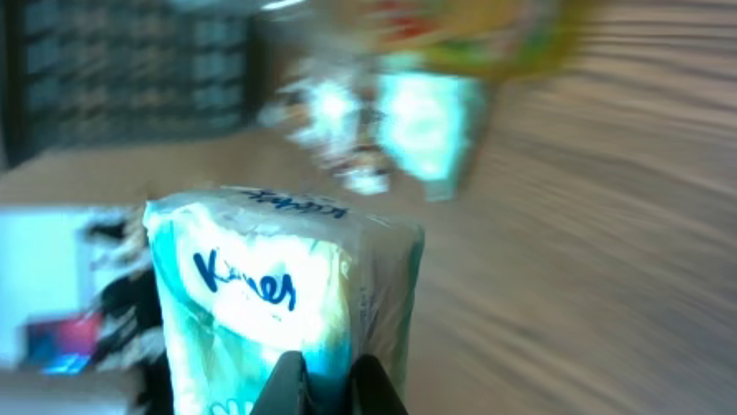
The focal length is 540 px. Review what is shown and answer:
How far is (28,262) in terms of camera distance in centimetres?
351.0

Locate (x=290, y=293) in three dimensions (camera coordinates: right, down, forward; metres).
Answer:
(-0.014, 0.015, 0.093)

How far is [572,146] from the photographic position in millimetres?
241

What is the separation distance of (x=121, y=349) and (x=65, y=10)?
31.3 cm

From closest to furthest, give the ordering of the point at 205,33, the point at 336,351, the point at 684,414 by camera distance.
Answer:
the point at 336,351 < the point at 684,414 < the point at 205,33

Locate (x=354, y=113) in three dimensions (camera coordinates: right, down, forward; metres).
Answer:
(-0.010, -0.065, 0.365)

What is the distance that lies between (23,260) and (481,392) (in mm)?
3992

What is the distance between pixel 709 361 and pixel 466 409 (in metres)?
0.149

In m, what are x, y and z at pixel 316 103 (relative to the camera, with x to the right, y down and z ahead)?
(-0.039, -0.077, 0.394)

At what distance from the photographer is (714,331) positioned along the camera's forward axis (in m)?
0.190

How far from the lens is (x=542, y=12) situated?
215 mm

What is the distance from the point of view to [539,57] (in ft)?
0.749

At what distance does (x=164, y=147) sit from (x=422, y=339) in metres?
0.762

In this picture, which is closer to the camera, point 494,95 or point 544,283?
point 544,283

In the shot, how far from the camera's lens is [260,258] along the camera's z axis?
0.314ft

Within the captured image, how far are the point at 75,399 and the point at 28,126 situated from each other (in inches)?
10.18

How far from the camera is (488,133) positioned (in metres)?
0.290

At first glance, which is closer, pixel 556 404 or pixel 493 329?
pixel 556 404

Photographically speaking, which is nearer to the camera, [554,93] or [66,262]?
[554,93]

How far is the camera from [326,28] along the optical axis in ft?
0.622

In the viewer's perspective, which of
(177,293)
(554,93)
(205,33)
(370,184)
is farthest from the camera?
(205,33)

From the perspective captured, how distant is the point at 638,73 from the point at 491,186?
0.097m

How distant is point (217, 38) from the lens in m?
0.561
